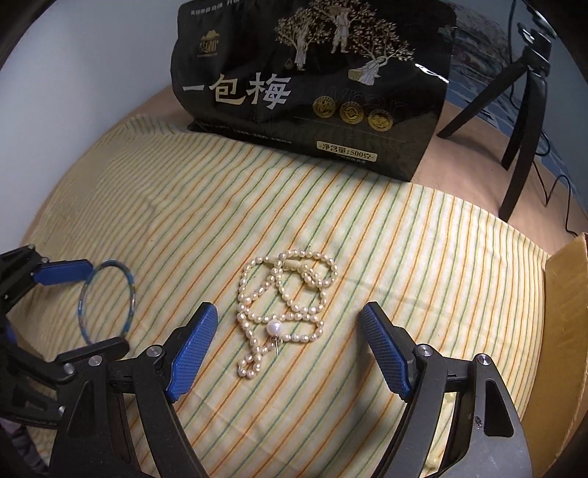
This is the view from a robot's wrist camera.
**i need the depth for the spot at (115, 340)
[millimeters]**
It's 98 millimeters away.

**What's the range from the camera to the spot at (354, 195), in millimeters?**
It's 153 millimeters away.

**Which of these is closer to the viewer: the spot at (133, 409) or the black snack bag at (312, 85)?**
The spot at (133, 409) is closer to the camera.

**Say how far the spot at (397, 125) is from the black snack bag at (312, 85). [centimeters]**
It's about 6.4 centimeters.

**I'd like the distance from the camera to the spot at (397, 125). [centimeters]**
Close to 12.0 centimeters.

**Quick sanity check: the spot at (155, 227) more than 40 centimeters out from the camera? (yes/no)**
no

